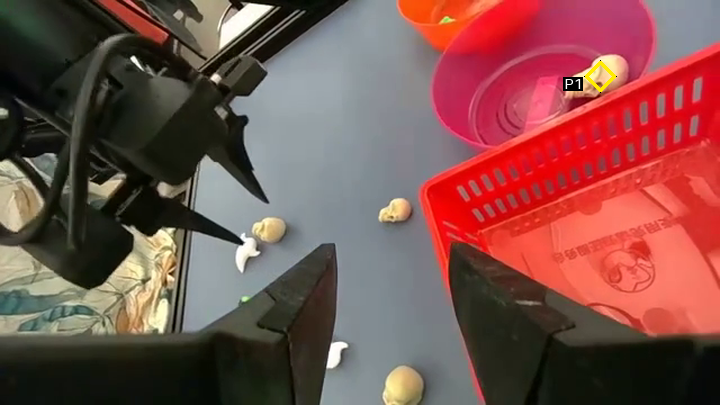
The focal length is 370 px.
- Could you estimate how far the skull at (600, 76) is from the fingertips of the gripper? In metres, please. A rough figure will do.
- I estimate 0.19 metres.
